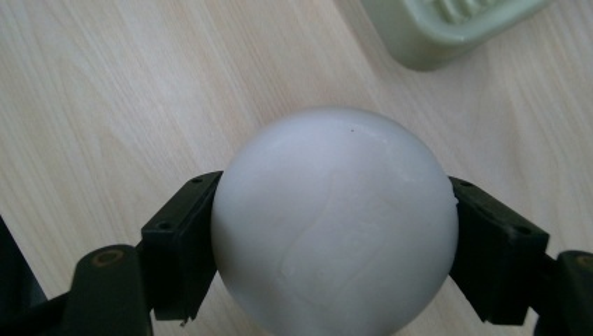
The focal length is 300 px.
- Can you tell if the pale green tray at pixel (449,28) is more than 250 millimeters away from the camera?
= No
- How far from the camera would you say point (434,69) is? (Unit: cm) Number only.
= 14.5
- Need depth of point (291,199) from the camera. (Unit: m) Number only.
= 0.070
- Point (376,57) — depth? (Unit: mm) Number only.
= 148
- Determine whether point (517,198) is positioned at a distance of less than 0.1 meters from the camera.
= No
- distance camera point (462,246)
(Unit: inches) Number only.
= 3.2
